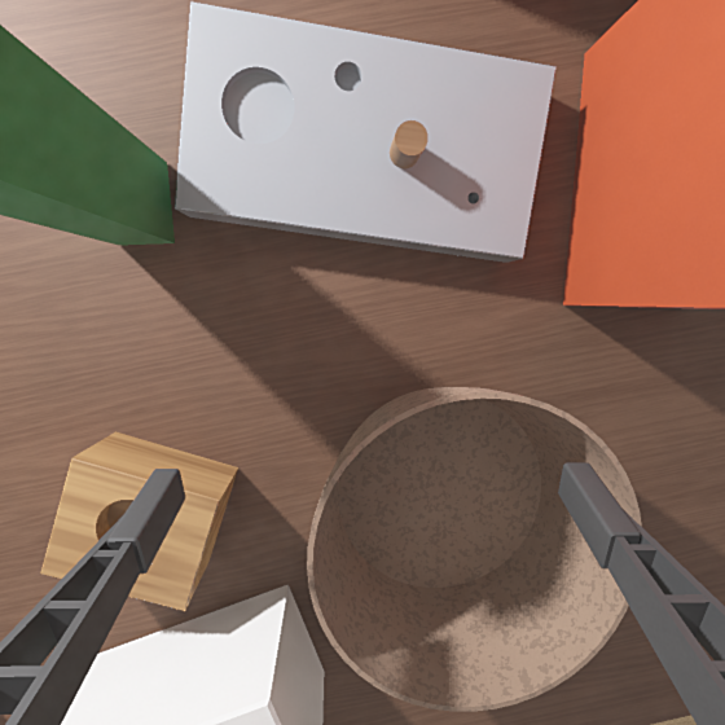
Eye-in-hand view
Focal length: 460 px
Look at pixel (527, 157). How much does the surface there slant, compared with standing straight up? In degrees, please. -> 90
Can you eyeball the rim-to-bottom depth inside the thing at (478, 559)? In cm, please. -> 6.0
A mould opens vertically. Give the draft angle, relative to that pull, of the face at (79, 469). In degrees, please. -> 89
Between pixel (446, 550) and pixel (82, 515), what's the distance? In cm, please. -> 16.5
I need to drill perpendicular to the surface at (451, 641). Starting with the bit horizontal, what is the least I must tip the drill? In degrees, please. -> 10
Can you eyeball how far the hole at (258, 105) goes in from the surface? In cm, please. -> 0.5
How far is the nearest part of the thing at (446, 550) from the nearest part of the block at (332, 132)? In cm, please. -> 5.8
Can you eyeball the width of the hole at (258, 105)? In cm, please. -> 2.9
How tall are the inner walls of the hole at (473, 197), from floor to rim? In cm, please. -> 0.6
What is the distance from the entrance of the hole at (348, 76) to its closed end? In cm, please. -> 0.6
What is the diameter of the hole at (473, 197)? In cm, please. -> 0.5
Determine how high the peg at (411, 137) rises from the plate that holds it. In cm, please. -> 1.8
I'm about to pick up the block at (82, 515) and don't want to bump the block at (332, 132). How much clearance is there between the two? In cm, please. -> 10.7
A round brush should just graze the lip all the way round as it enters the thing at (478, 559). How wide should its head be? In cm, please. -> 12.1
